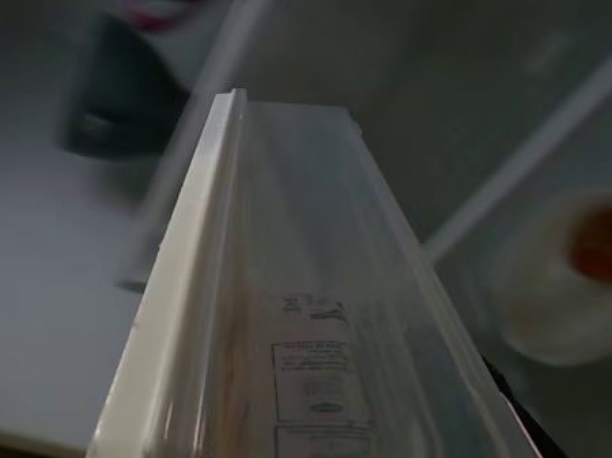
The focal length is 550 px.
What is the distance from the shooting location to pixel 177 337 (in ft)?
0.251

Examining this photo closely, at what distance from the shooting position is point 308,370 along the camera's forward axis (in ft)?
0.309

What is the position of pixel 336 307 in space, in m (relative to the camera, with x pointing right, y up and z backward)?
(0.006, -0.016, -0.114)

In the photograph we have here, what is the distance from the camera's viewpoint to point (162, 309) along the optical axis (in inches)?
3.18

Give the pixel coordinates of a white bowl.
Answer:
[571,277]

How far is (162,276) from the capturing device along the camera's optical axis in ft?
0.291

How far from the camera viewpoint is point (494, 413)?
7.4 centimetres

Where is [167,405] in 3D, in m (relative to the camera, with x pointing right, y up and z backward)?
(-0.018, -0.023, -0.069)

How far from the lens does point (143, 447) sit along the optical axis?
0.063m

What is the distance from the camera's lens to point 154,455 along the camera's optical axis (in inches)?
2.48

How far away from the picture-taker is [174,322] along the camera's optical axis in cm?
7.8
